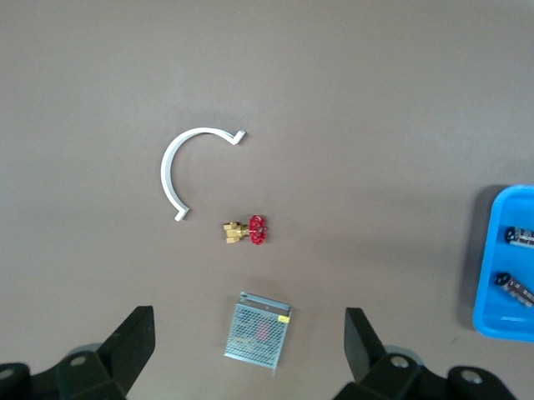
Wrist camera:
Query: To guide a person at the camera from the electrolytic capacitor seen at (511, 285) to the red-handled brass valve seen at (236, 231), do I say go right or left?
Result: left
Query: Splitting the image with a vertical line between the red-handled brass valve seen at (236, 231) and the electrolytic capacitor seen at (511, 285), is the electrolytic capacitor seen at (511, 285) in the right or left part?
Result: right
